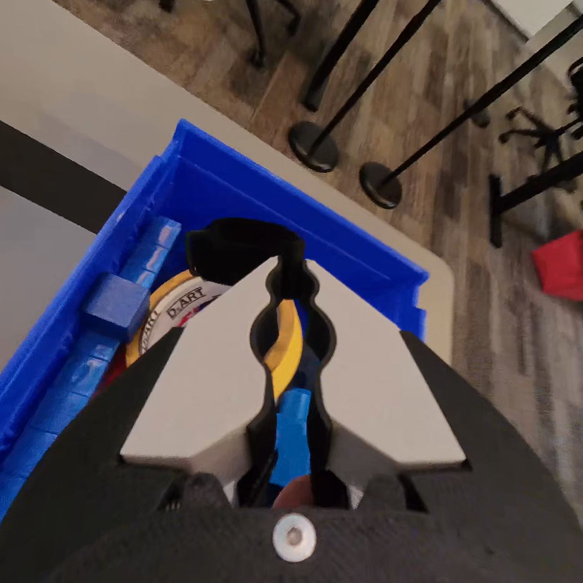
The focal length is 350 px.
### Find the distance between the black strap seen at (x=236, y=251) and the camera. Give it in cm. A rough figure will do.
15

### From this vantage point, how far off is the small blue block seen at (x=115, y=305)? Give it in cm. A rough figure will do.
18

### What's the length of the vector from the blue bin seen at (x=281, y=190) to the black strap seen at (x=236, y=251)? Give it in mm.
107

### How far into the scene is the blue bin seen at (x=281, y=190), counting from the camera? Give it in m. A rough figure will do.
0.24

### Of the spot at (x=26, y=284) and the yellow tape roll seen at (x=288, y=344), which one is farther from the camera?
spot at (x=26, y=284)

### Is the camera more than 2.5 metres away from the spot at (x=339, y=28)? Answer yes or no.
No

